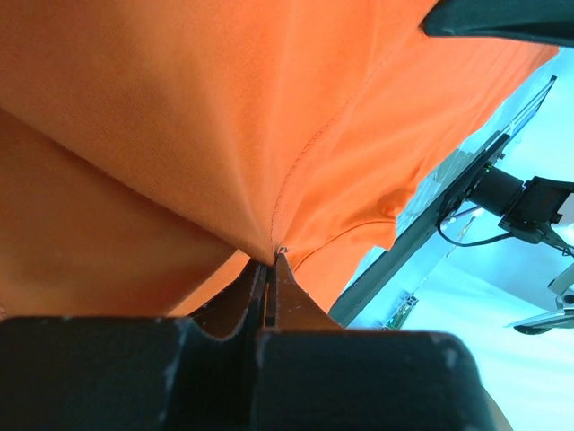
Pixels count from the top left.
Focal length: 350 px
(1) Along the viewing direction, how far away is the spot at pixel (524, 301)?
Solution: The depth of the spot at pixel (524, 301) is 107.1 cm.
(2) Along the viewing direction, how far away is the spot at pixel (316, 241)?
Solution: The depth of the spot at pixel (316, 241) is 22.5 cm.
(3) Along the viewing direction, how far away is the spot at pixel (438, 302)?
Solution: The depth of the spot at pixel (438, 302) is 128.1 cm.
(4) Along the viewing direction, how far away is the spot at pixel (301, 230)?
Solution: The depth of the spot at pixel (301, 230) is 19.5 cm.
(5) Along the viewing direction, how far away is the spot at pixel (406, 259)?
Solution: The depth of the spot at pixel (406, 259) is 52.4 cm.
(6) Along the viewing direction, how far away is the spot at pixel (570, 160)?
Solution: The depth of the spot at pixel (570, 160) is 70.4 cm.
(7) Depth estimate for the spot at pixel (533, 356), please.
Solution: The camera sees the spot at pixel (533, 356) at a depth of 110.6 cm.
